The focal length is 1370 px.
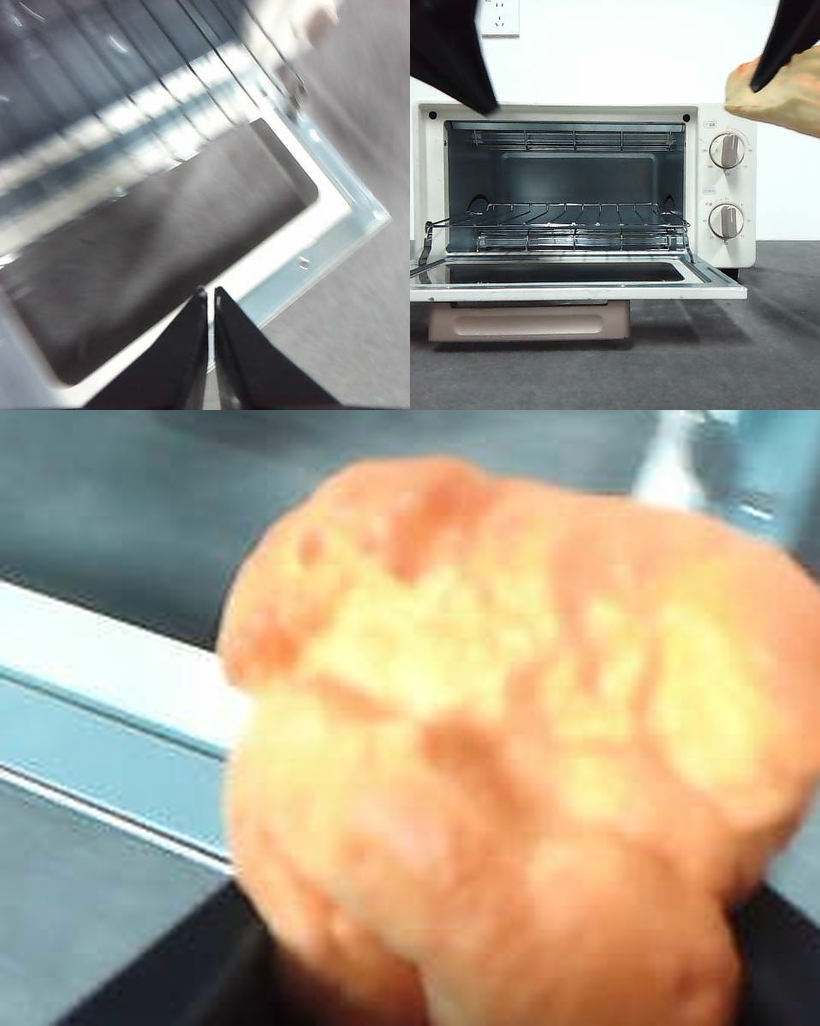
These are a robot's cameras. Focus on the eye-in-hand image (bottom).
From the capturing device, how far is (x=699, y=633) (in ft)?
0.35

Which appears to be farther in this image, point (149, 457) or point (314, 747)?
point (149, 457)

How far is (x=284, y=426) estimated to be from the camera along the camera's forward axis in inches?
14.24

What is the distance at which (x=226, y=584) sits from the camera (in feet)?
1.15

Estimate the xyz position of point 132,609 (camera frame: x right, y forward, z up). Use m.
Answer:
(-0.071, 0.356, 0.028)

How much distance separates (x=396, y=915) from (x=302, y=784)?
13 mm

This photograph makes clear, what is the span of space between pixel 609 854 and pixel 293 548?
3.7 centimetres

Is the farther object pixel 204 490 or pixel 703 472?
pixel 204 490

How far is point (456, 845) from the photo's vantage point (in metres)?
0.10

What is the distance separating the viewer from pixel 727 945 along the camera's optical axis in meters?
0.10

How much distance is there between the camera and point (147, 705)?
1.089 feet

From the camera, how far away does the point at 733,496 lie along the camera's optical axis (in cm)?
28.4

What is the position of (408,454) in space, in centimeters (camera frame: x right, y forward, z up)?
(-0.1, 34.7, 6.8)

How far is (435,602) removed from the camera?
0.360 ft

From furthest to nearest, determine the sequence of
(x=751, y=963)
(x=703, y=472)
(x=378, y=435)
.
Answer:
(x=378, y=435)
(x=703, y=472)
(x=751, y=963)

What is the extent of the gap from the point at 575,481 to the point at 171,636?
0.356 ft

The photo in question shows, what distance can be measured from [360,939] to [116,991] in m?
0.02

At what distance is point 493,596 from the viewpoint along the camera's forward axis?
4.29 inches

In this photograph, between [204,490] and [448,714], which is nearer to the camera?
[448,714]

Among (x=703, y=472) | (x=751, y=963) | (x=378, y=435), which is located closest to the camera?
(x=751, y=963)

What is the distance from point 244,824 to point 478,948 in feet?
0.07

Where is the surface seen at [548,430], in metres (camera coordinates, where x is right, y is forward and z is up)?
(0.035, 0.337, 0.072)

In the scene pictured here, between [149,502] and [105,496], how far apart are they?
1.5 centimetres
